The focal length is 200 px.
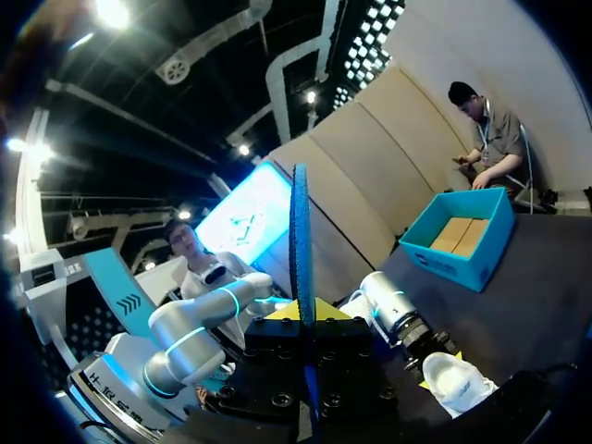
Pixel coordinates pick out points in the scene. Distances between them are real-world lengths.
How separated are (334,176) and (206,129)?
401.3 cm

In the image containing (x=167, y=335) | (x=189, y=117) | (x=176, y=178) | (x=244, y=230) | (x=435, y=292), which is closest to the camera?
(x=167, y=335)

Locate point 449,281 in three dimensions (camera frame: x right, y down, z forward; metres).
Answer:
(0.461, 0.179, 0.504)

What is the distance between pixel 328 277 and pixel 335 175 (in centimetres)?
114.9

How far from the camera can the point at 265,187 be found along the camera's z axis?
1.815 metres

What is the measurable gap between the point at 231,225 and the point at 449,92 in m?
2.122

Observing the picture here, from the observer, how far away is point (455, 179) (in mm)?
1086

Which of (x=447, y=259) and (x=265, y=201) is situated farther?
(x=265, y=201)

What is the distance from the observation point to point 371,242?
2138 millimetres

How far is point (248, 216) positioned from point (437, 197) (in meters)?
1.580

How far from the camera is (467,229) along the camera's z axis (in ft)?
1.900

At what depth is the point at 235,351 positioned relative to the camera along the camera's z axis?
2202mm

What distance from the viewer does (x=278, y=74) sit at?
3.829 metres

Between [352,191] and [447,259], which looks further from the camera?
[352,191]

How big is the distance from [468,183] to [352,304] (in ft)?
4.000

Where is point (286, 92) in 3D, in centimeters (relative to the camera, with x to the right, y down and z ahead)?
(-65.8, -388.8, 459.3)

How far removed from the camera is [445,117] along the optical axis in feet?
5.823

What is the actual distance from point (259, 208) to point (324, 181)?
0.762m

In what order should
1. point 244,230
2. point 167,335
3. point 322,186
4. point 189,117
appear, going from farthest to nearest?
point 189,117
point 322,186
point 244,230
point 167,335

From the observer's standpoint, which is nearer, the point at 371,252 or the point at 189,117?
the point at 371,252

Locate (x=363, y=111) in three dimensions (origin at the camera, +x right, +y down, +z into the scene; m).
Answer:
(0.701, -1.487, 2.112)

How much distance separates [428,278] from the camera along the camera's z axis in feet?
1.963

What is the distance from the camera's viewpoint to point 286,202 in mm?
1862
